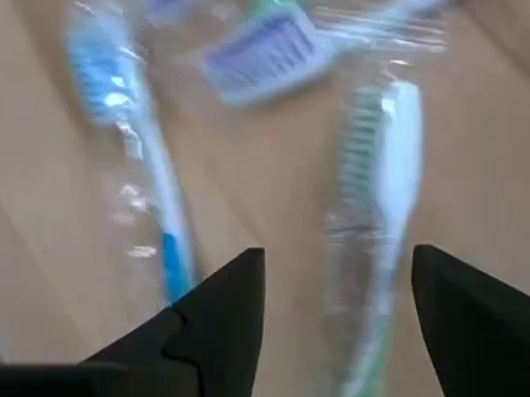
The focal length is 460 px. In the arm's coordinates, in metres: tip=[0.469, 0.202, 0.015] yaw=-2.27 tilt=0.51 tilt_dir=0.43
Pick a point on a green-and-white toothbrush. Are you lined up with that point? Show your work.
Green-and-white toothbrush: pixel (379, 225)
Spot straight below the gripper: (365, 247)
Error right in the image ≈ 0.003 m
Error up in the image ≈ 0.005 m
Image right, in the arm's axes = (cos(yaw), sin(yaw)) = (cos(-2.27), sin(-2.27)) = (-0.644, -0.765)
Image up, in the arm's axes = (-sin(yaw), cos(yaw)) = (0.765, -0.644)
Move = error right * image right + error up * image up = 0.003 * (-0.644, -0.765) + 0.005 * (0.765, -0.644) = (0.002, -0.006) m
Target = tip + move = (0.469, 0.202) + (0.002, -0.006) = (0.471, 0.196) m
Distance to move = sqrt(0.002^2 + (-0.006)^2) = 0.006 m
Lined up (within 0.02 m)? 0.006 < 0.02, so yes
